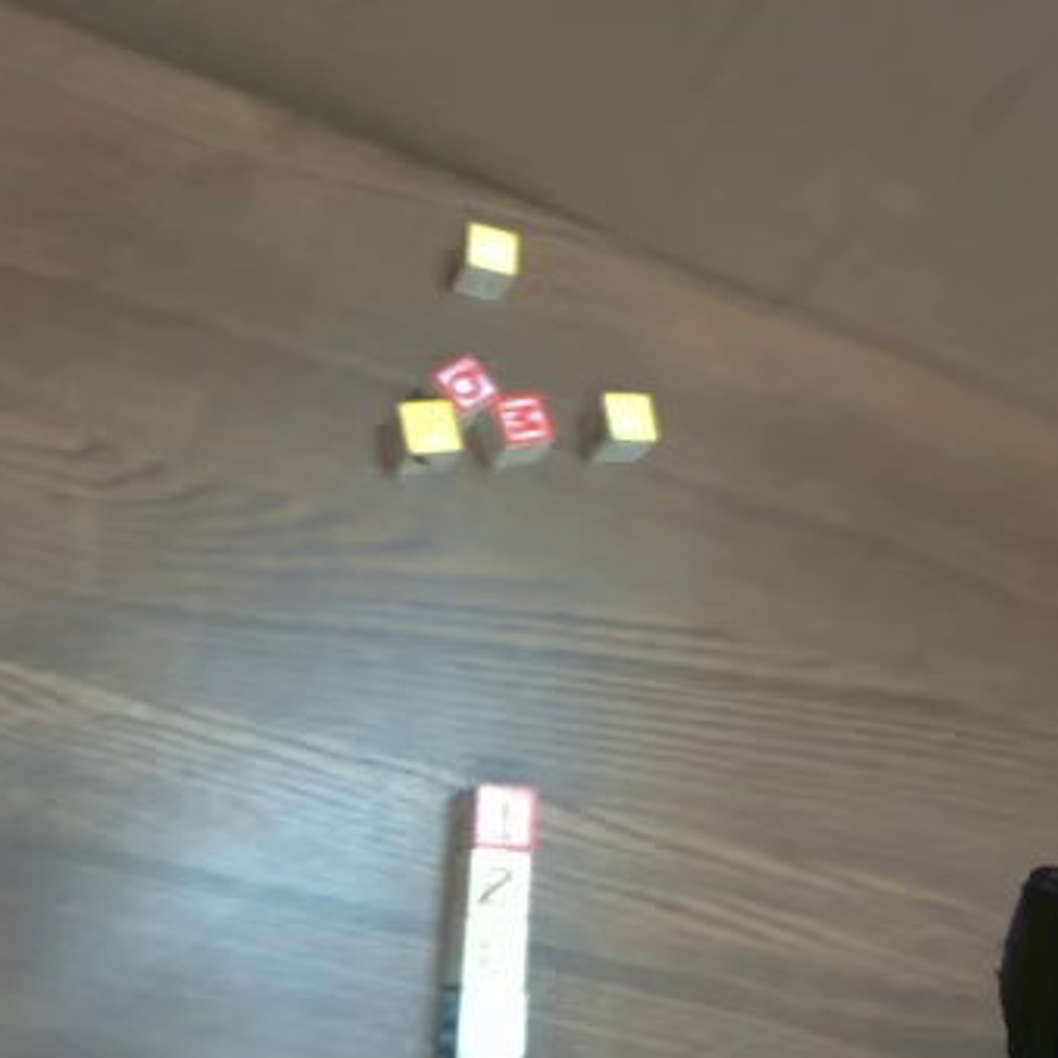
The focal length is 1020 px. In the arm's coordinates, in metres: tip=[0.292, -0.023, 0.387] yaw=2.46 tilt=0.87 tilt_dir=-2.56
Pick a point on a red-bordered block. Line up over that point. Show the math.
Red-bordered block: pixel (500, 809)
Spot straight below the gripper: (152, 943)
Offset right in the picture ≈ 0.152 m
Offset up in the picture ≈ 0.062 m
Picture right, in the arm's axes = (cos(yaw), sin(yaw)) = (cos(2.46), sin(2.46)) = (-0.777, 0.630)
Picture up, in the arm's axes = (-sin(yaw), cos(yaw)) = (-0.630, -0.777)
Move = offset right × picture right + offset up × picture up = 0.152 × (-0.777, 0.630) + 0.062 × (-0.630, -0.777) = (-0.157, 0.048) m
Target = tip + move = (0.292, -0.023) + (-0.157, 0.048) = (0.135, 0.025) m
Distance to move = √((-0.157)² + 0.048²) = 0.164 m
Lined up already (within 0.02 m)? 0.164 ≥ 0.02, so no
